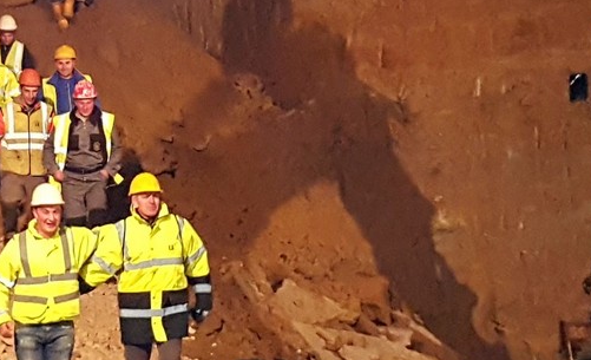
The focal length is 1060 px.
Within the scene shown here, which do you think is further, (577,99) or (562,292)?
(562,292)

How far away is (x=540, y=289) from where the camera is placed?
11.0 meters

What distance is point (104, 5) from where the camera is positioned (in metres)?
14.6

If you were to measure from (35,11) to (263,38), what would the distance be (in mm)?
3403

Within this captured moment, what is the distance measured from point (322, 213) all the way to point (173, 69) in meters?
3.39

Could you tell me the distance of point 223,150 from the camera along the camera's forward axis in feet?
40.9

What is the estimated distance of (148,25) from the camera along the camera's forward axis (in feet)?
46.6

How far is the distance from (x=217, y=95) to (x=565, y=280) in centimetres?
482

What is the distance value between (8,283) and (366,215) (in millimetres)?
5249

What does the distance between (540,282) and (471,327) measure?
2.85ft

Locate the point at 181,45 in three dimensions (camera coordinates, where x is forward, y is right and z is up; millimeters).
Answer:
(13955, -1527, 1792)

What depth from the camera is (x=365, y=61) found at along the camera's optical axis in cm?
1206

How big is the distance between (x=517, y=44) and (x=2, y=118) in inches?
217

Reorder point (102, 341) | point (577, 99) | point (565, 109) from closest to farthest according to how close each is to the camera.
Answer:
point (577, 99) → point (102, 341) → point (565, 109)

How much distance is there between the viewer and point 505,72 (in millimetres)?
11571

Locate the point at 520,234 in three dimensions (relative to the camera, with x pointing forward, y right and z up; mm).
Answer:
(11204, 2332, -561)

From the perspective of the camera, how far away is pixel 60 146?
9799mm

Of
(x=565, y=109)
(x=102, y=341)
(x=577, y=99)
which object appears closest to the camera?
(x=577, y=99)

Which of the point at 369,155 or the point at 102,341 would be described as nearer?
the point at 102,341

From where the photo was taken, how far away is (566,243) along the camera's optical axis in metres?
11.1

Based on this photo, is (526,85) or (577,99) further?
(526,85)

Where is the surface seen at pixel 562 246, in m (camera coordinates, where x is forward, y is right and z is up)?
(11.10, 2.73, -0.67)

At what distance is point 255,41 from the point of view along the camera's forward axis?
13.4 metres
